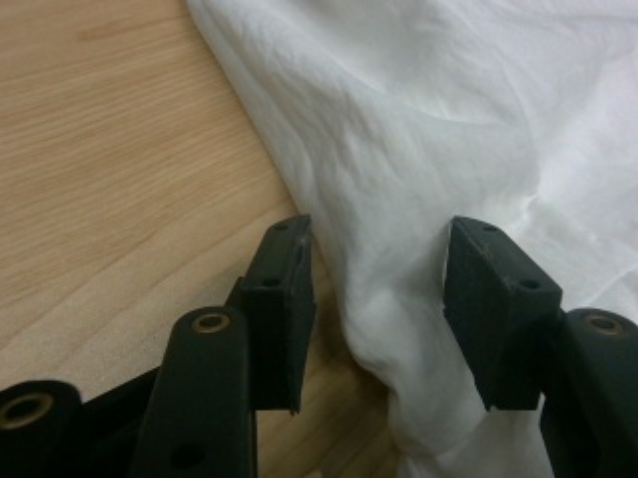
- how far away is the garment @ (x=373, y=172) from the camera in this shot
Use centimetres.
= 10.7
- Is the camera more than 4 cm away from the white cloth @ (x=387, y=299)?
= yes
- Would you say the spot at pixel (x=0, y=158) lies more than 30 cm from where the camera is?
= no
